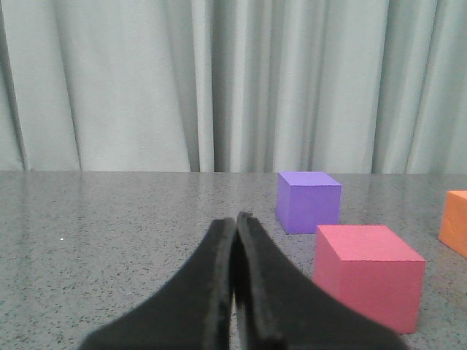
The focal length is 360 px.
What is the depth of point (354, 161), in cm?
70.1
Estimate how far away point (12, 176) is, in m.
0.616
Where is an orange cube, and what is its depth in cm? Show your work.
Location: (456, 221)
Opposite edges: (452, 190), (452, 249)
Span in pixels = 249 - 190 = 59 px
Actual span ≈ 6.5 cm
Depth = focal length * actual span / span in pixels = 360 * 6.5 / 59 = 39.7 cm
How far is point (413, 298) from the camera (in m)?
0.253
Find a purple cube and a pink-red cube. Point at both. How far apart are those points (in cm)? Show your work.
Purple cube: pixel (308, 202), depth ≈ 41.1 cm
Pink-red cube: pixel (368, 275), depth ≈ 24.7 cm
Gap across the image ≈ 3.1 cm
Depth gap = 41.1 - 24.7 = 16.4 cm
Total distance = sqrt(gap across the image^2 + depth gap^2) = sqrt(3.1^2 + 16.4^2) = 16.7 cm
